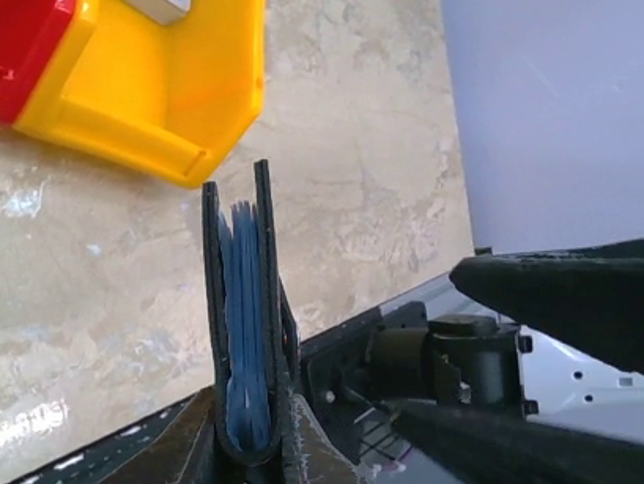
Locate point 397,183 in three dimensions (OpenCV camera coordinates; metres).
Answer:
(0.076, -0.058, 0.639)

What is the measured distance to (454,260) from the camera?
28.57 inches

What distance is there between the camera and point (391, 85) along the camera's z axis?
64.6 centimetres

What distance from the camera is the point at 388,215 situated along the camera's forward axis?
2.031ft

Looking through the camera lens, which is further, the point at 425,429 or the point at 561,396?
the point at 561,396

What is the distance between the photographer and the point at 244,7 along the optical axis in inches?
14.81

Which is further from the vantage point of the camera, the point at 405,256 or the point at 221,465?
the point at 405,256

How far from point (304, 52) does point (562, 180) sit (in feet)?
1.178

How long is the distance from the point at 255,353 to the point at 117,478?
42 mm

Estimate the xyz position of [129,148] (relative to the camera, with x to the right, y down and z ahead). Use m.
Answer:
(-0.106, -0.051, 0.339)

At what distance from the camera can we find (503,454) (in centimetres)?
14.8

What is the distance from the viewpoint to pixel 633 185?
0.685 metres

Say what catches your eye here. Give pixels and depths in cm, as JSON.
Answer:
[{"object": "card holder", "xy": [249, 312], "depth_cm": 12.7}]

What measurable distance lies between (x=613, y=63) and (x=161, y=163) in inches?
20.76

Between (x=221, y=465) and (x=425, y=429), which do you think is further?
(x=425, y=429)

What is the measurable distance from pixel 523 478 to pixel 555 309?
0.063 meters

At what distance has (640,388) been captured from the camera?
1.374ft

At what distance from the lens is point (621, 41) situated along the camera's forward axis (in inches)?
26.32
